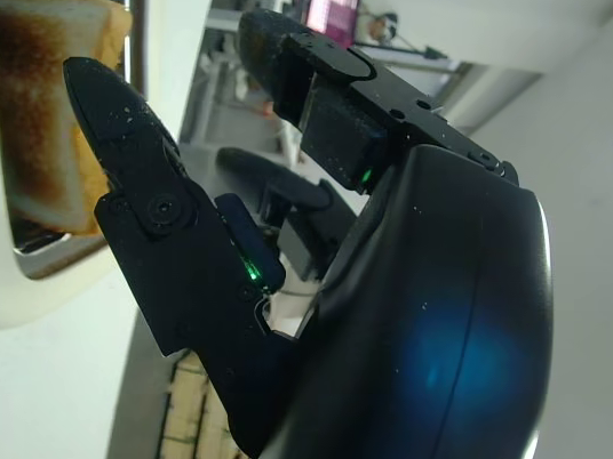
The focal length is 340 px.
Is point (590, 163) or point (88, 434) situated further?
point (590, 163)

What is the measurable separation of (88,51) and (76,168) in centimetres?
4.3

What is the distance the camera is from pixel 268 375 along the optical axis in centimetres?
6.8

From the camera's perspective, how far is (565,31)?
255.1 cm

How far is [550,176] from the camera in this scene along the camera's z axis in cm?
264.0

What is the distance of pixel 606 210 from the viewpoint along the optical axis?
2150mm

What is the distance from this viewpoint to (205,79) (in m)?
2.523

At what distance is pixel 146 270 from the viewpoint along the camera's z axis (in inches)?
2.89

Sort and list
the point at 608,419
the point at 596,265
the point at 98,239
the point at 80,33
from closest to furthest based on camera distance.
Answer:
1. the point at 80,33
2. the point at 98,239
3. the point at 608,419
4. the point at 596,265

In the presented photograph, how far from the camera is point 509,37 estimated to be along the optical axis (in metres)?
2.678

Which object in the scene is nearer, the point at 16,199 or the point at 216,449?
the point at 16,199

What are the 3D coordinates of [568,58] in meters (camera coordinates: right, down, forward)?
(2.117, -1.379, 2.720)

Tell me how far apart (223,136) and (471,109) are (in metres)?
2.466

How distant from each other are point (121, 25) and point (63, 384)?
1.371 feet

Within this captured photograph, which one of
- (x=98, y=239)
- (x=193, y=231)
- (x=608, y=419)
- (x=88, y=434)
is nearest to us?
(x=193, y=231)

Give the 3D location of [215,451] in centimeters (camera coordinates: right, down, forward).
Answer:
(-58.1, 142.2, 220.8)

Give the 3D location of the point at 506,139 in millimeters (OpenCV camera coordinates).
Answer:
(1876, -844, 3216)

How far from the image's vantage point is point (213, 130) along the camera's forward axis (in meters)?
2.666

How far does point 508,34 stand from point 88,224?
338.7 centimetres

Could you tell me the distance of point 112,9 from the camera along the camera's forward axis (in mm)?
121

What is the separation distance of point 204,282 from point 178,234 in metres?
0.012

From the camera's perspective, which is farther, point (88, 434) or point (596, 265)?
point (596, 265)

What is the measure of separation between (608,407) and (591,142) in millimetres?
1693
